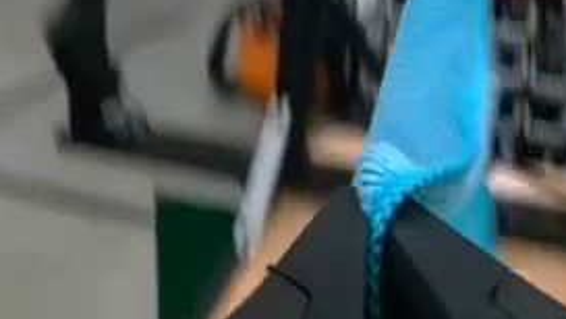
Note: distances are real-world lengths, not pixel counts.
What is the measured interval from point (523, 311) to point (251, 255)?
0.578m

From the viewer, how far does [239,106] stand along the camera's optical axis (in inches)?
110.21

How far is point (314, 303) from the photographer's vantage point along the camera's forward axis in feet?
0.221

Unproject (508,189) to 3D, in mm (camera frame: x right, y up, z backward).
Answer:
(248, -32, -735)

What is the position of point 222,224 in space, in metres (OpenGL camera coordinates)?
(-0.059, -0.064, -0.682)

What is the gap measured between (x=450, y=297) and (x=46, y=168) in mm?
2534

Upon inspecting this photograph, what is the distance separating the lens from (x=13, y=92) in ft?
9.733

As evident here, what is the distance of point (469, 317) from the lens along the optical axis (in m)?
0.065

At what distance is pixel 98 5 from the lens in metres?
0.652

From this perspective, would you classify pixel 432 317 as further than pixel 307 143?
No

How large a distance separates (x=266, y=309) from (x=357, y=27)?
23.78 inches

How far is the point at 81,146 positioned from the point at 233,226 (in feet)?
0.773

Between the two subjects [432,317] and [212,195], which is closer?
[432,317]

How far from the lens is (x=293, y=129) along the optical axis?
0.688 m

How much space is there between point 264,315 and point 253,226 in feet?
1.936

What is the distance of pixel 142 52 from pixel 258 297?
130.67 inches

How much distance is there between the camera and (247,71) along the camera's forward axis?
287.9 centimetres

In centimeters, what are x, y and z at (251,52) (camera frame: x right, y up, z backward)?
(-13.0, 45.7, -284.5)

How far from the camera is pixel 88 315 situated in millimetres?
1821

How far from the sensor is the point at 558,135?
2.211ft
